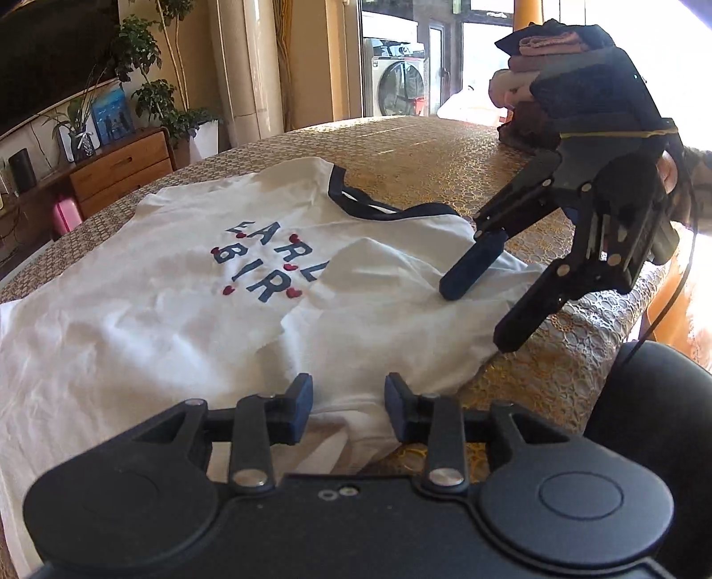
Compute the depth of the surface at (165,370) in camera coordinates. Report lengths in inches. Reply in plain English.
The surface at (165,370) sits 6.9 inches from the camera.
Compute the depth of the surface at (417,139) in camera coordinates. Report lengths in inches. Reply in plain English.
From the lens, the surface at (417,139) is about 21.9 inches away.
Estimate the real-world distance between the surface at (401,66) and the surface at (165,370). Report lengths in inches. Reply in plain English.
As the crow flies, the surface at (401,66) to the surface at (165,370) is 87.2 inches.
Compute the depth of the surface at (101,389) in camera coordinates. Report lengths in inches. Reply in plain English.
As far as I can tell, the surface at (101,389) is 6.4 inches from the camera.
